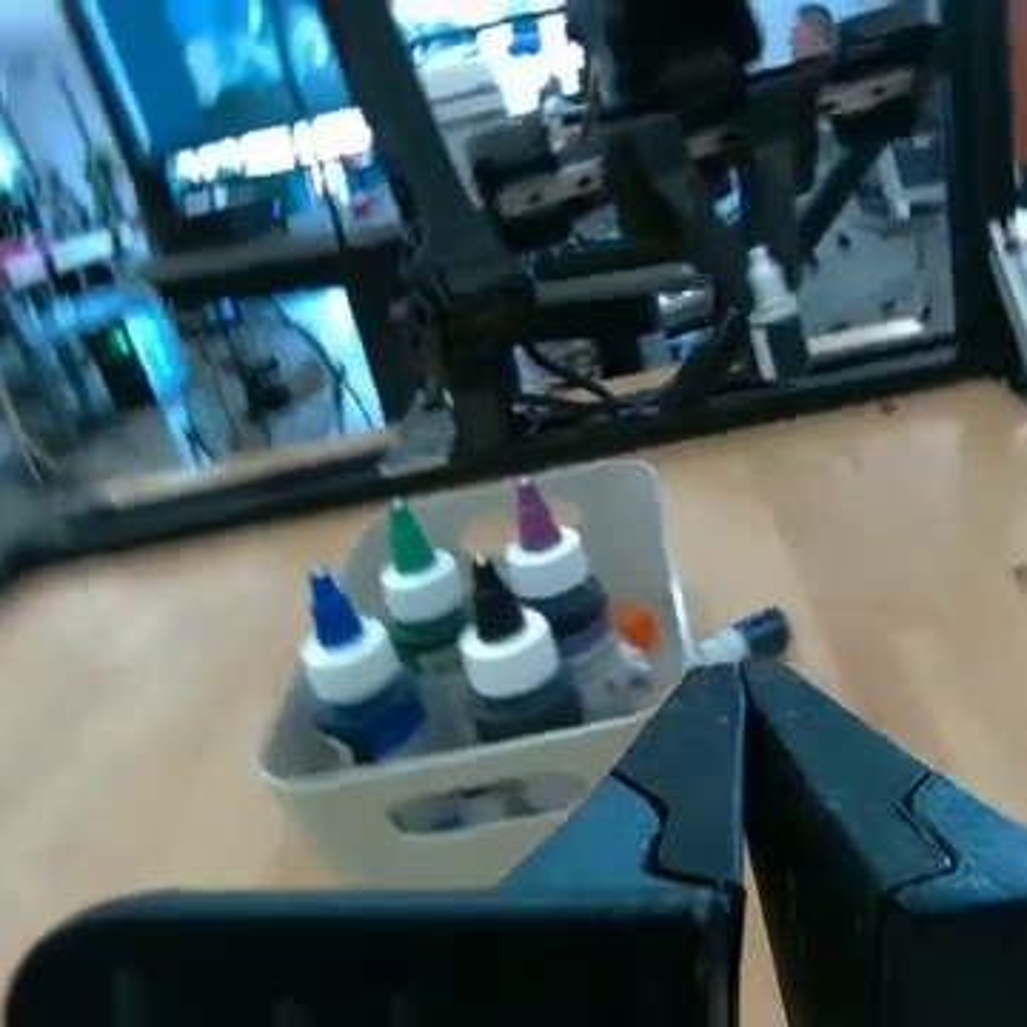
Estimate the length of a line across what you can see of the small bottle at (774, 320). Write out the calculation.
True size ~ 4.8 cm
Opposite edges: (760, 245), (786, 377)
Apparent size = sqrt((786 - 760)**2 + (377 - 245)**2) = 135 px
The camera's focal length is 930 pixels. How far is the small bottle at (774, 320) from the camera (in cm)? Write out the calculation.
Distance from the camera = focal length * true size / apparent size = 930 * 4.8 / 135 = 33.1 cm
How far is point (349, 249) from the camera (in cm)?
104.1
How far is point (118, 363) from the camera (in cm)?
399.8
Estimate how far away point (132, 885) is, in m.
0.359
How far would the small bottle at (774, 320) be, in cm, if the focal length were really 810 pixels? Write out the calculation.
Distance from the camera = focal length * true size / apparent size = 810 * 4.8 / 135 = 28.8 cm
